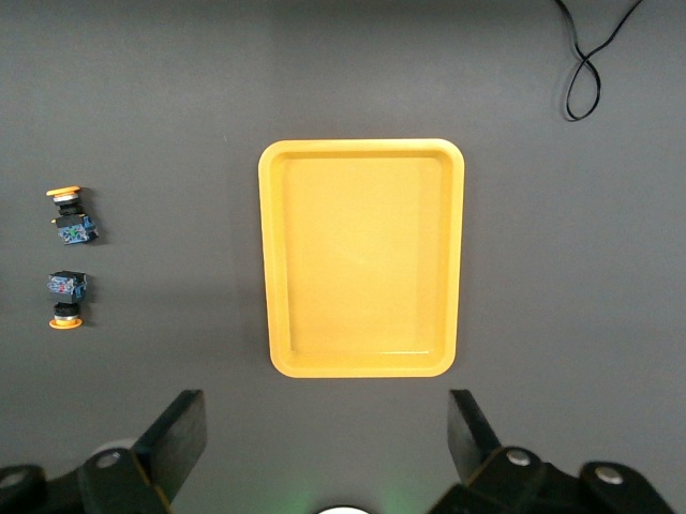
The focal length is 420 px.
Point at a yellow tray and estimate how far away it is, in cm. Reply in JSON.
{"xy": [362, 257], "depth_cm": 58.6}
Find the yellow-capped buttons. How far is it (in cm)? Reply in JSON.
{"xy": [70, 214], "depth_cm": 56.1}
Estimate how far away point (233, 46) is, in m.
0.530
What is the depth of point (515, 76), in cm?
53.0
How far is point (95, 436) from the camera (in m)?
0.666
